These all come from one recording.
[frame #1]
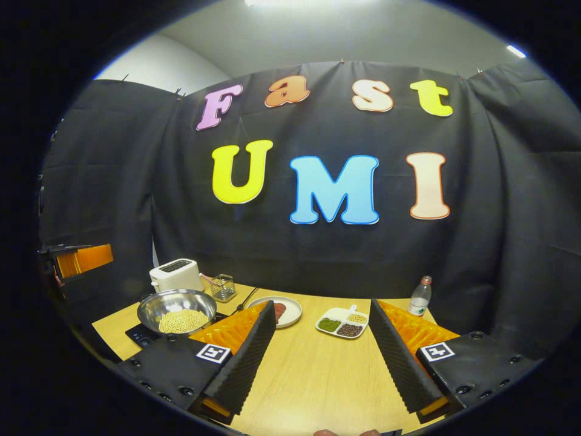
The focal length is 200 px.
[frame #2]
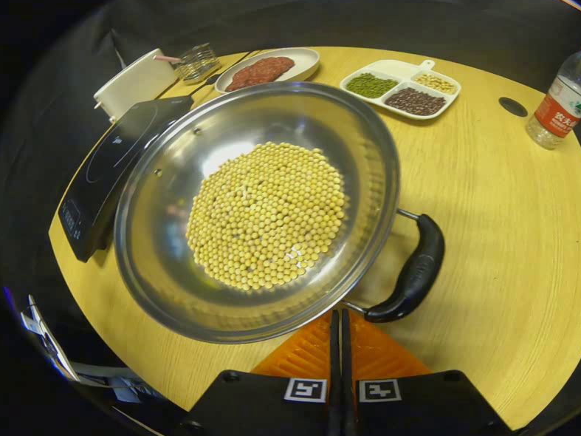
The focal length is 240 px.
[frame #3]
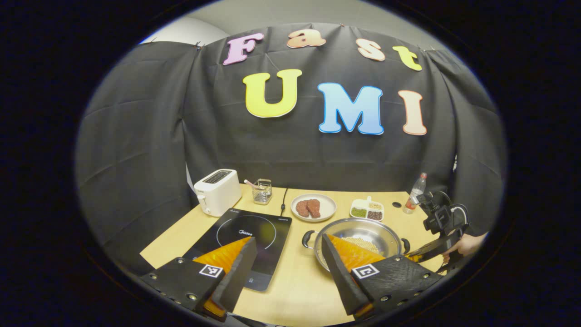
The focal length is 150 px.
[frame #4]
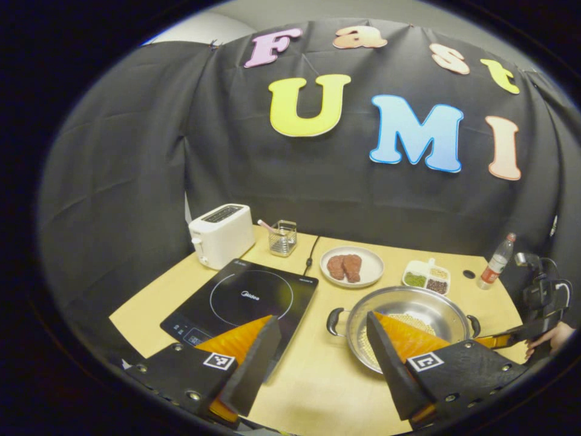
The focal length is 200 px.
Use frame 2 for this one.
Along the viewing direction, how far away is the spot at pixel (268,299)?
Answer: 173 mm
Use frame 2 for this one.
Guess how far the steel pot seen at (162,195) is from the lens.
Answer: 241 mm
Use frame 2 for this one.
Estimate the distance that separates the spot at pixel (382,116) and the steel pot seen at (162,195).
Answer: 289 mm
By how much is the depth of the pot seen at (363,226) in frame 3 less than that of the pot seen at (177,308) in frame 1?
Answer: 94 mm
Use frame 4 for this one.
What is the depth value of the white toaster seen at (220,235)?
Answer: 594 mm
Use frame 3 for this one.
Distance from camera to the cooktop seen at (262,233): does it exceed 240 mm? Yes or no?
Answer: Yes
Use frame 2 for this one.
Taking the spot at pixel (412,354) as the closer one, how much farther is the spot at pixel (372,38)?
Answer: 208 mm
